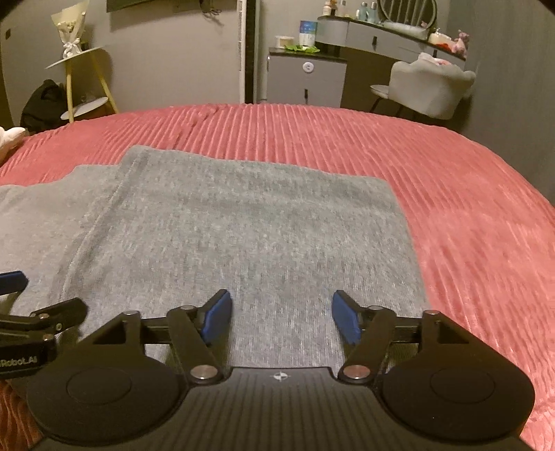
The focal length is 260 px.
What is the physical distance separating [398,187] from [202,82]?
1776 mm

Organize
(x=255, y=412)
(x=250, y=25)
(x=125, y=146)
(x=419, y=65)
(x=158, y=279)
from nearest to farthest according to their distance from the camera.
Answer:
(x=255, y=412) → (x=158, y=279) → (x=125, y=146) → (x=419, y=65) → (x=250, y=25)

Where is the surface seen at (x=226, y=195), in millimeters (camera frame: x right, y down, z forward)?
(-49, -36, 227)

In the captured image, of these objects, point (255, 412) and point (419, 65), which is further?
point (419, 65)

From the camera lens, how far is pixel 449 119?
117.8 cm

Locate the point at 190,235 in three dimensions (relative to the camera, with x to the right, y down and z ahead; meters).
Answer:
(-0.071, 0.000, 0.195)

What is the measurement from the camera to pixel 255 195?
22.8 centimetres

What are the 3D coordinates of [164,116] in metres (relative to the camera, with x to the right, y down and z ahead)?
(-0.216, -0.220, 0.408)

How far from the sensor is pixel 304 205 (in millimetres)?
223

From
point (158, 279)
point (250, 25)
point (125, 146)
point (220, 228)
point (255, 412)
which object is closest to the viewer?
point (255, 412)

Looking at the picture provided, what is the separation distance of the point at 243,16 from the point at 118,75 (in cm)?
106.6

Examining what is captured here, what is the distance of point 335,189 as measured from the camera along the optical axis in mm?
236

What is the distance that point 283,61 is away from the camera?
3.717 ft

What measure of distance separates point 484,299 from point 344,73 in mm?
1363

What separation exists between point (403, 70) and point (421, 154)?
3.239 ft

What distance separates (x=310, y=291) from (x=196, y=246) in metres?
0.090

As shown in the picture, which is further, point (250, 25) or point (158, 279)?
point (250, 25)

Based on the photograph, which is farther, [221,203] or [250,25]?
[250,25]

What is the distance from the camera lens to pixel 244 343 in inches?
5.44

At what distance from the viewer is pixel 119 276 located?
0.160 metres

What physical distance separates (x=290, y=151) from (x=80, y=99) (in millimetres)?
2128

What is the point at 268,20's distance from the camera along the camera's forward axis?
1213 millimetres

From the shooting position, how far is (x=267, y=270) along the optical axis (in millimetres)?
176
